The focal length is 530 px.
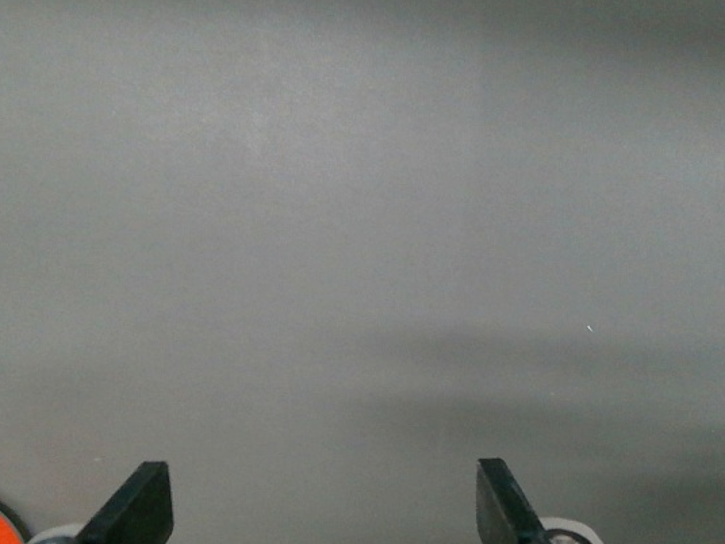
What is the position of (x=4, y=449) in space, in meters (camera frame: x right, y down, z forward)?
(-0.406, 0.202, 0.579)

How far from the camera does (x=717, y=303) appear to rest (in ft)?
1.719

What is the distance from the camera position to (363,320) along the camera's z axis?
0.541m

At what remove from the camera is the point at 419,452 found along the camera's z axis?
21.92 inches

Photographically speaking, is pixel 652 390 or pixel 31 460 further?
pixel 31 460

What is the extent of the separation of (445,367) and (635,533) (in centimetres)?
28.3

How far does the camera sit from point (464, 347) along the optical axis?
1.771 ft

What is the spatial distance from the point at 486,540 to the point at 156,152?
0.497m

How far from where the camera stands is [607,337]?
0.532m

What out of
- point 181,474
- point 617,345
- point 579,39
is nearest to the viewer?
point 579,39

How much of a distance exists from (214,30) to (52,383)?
0.411m

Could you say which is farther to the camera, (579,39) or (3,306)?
(3,306)

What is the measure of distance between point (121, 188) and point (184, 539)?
0.396 meters

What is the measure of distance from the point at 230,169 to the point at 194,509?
378mm

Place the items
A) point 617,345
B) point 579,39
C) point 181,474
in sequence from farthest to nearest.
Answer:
point 181,474 → point 617,345 → point 579,39

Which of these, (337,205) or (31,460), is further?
(31,460)

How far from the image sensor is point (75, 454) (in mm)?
575

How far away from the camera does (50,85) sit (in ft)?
1.716

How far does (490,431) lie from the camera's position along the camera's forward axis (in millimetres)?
550

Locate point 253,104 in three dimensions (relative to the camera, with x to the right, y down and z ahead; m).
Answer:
(-0.106, -0.163, 0.517)

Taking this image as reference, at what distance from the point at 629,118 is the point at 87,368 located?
2.006ft

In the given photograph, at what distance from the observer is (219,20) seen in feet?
1.670

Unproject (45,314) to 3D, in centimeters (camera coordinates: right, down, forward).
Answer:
(-34.1, 4.6, 55.5)
